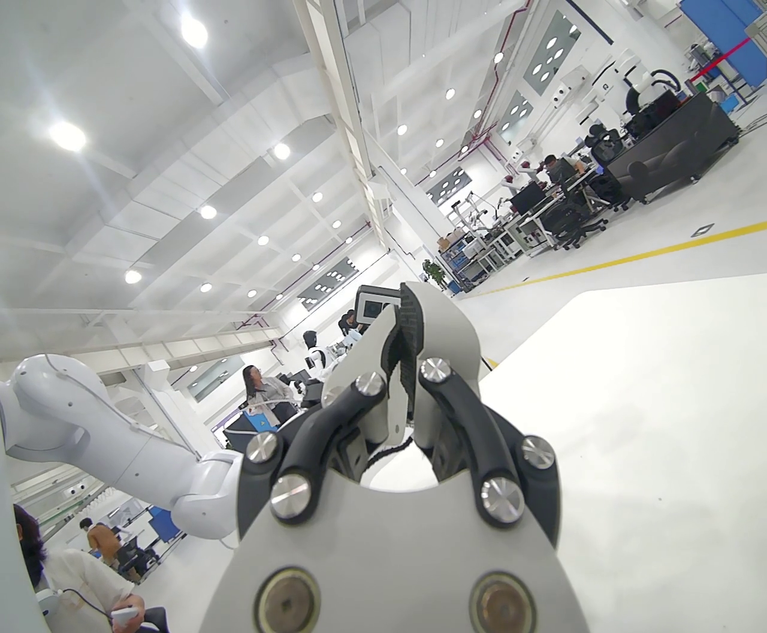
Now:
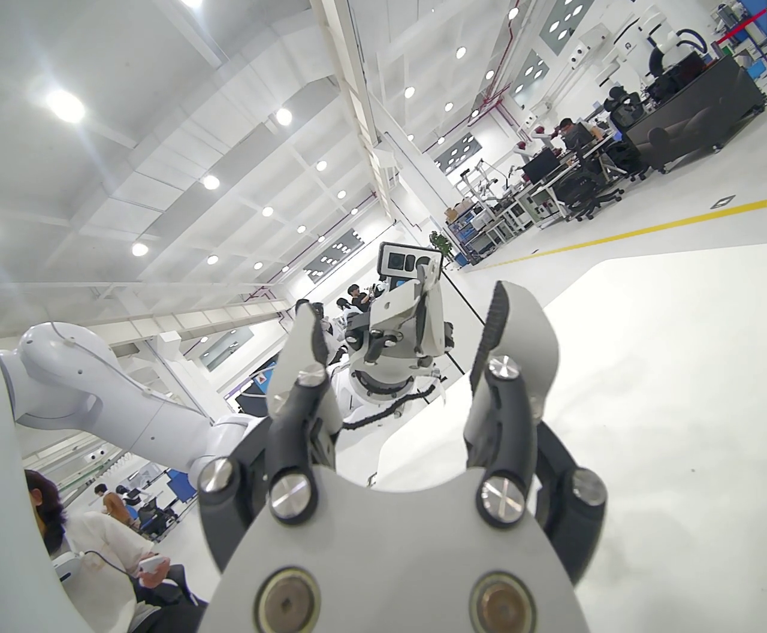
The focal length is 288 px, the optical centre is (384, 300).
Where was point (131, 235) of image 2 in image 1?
[125, 262]
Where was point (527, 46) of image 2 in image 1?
[511, 87]
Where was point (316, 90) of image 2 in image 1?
[313, 127]
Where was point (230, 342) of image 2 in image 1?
[220, 371]
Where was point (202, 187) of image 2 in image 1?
[199, 217]
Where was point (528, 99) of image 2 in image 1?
[514, 136]
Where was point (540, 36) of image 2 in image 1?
[524, 78]
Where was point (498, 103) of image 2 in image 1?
[486, 140]
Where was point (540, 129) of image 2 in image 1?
[526, 164]
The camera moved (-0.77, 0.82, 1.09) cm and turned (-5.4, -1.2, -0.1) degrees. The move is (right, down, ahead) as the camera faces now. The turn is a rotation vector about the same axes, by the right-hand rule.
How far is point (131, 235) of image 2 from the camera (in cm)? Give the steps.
In image 1: (125, 262)
Lens distortion: too large to triangulate
Depth: about 350.4 cm
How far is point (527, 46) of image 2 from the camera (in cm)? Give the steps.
In image 1: (511, 87)
Lens distortion: too large to triangulate
Depth: about 579.6 cm
